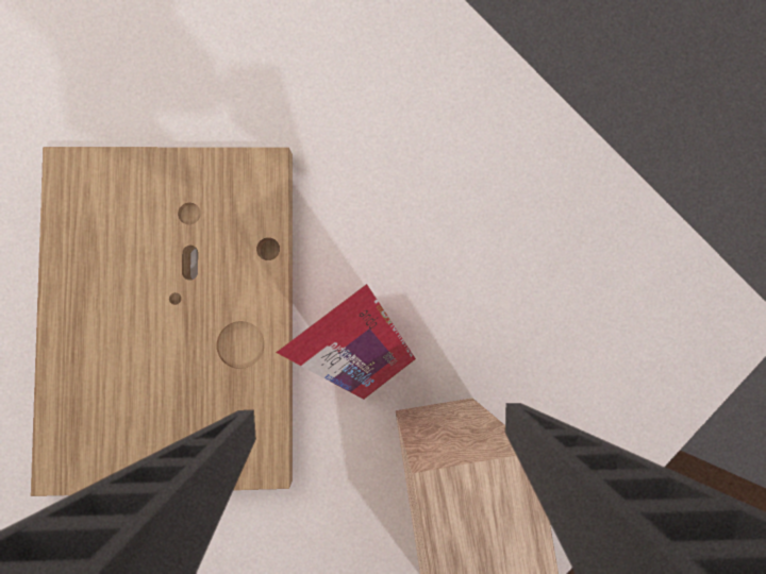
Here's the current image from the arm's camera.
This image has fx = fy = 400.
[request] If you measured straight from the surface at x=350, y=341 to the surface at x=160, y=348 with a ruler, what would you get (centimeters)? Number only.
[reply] 13.5
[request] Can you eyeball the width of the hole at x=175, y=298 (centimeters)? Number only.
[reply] 0.8
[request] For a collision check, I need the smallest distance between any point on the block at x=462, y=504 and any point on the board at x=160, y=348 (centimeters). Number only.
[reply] 6.5
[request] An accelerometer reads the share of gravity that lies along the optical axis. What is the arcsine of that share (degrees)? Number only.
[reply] 86
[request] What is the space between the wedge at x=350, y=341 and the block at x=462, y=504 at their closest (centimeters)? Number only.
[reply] 1.8
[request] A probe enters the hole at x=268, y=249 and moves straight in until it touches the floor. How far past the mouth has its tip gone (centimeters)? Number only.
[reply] 1.0
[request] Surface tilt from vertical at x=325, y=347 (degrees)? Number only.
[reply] 25
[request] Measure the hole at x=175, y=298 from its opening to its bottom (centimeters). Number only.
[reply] 0.5
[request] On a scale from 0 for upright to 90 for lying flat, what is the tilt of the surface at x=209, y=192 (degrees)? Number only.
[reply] 90
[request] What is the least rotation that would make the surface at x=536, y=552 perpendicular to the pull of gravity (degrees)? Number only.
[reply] 0
